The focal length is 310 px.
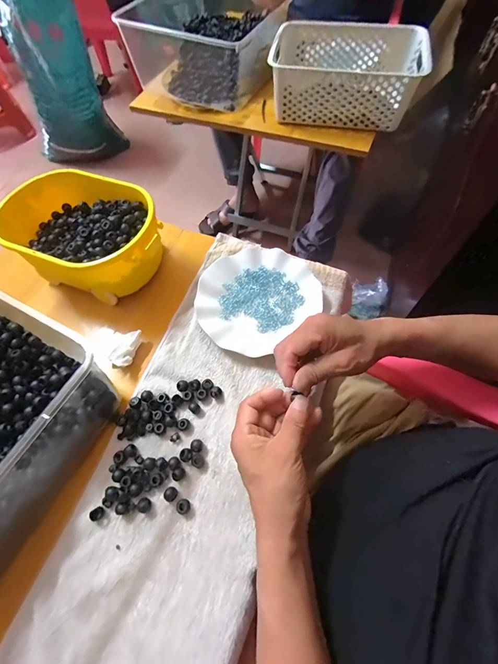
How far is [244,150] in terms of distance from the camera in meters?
1.06

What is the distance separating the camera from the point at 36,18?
99.2cm

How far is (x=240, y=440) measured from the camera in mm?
301

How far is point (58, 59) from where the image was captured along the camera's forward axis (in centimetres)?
107.9

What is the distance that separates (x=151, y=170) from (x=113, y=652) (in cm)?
183.3

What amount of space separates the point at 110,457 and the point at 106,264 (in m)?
0.24

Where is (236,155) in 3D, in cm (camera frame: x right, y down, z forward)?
(-4.4, -60.8, 105.7)

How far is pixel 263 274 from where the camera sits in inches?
19.04

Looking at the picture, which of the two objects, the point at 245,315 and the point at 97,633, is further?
the point at 245,315

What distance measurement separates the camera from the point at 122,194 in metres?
0.48

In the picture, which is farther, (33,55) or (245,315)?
(33,55)

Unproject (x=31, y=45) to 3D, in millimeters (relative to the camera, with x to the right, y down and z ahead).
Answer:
(-769, -1012, 1083)

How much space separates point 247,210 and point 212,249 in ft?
2.49

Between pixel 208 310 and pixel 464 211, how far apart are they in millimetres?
564

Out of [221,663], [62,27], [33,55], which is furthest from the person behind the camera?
[33,55]

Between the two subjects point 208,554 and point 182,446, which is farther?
point 182,446

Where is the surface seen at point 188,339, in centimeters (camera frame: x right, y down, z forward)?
(-8.7, 1.1, 44.4)

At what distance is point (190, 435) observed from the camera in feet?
1.27

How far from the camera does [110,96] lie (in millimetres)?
1692

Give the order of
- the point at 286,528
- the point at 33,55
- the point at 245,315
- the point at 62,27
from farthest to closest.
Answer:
1. the point at 33,55
2. the point at 62,27
3. the point at 245,315
4. the point at 286,528

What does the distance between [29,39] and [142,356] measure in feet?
4.50

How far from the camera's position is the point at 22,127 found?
1456 millimetres

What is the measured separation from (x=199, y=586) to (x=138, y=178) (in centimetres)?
179.8
